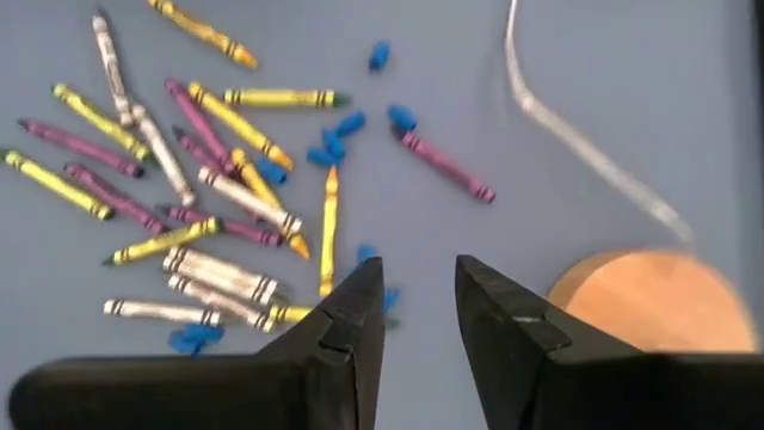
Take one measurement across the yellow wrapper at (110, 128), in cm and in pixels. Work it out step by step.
True size ≈ 8.2 cm
Endpoints: (55, 86), (149, 158)
Size in the image = sqrt((149 - 55)^2 + (158 - 86)^2) = 118 px
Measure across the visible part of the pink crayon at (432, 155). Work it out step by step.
True size ≈ 8.9 cm
Endpoints: (393, 127), (492, 200)
Size in the image = sqrt((492 - 393)^2 + (200 - 127)^2) = 123 px
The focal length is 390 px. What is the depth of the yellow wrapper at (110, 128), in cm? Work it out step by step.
Distance from the camera = focal length * true size / size in the image = 390 * 8.2 / 118 = 27.1 cm
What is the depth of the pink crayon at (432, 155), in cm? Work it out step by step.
Distance from the camera = focal length * true size / size in the image = 390 * 8.9 / 123 = 28.2 cm
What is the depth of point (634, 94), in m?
0.299
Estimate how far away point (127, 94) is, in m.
0.274
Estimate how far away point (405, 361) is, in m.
0.276
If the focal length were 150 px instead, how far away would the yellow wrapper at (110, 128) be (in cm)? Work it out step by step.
Distance from the camera = focal length * true size / size in the image = 150 * 8.2 / 118 = 10.4 cm
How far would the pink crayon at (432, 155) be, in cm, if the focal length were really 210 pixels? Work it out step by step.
Distance from the camera = focal length * true size / size in the image = 210 * 8.9 / 123 = 15.2 cm
